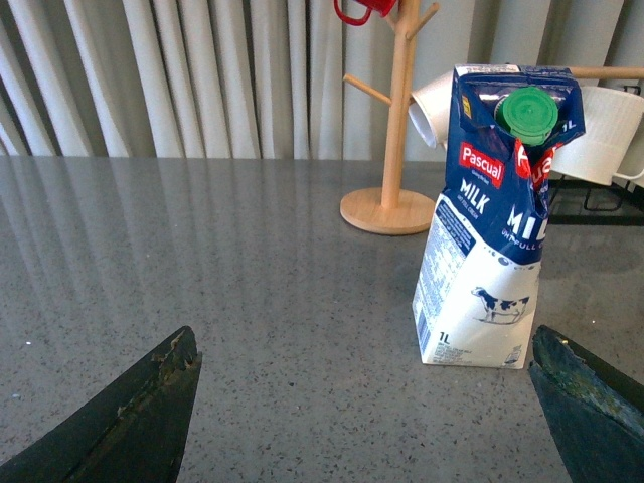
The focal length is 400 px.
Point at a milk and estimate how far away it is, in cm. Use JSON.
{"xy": [498, 215], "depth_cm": 22.6}
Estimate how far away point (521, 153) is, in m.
0.204
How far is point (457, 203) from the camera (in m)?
0.275
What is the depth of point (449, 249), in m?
0.274
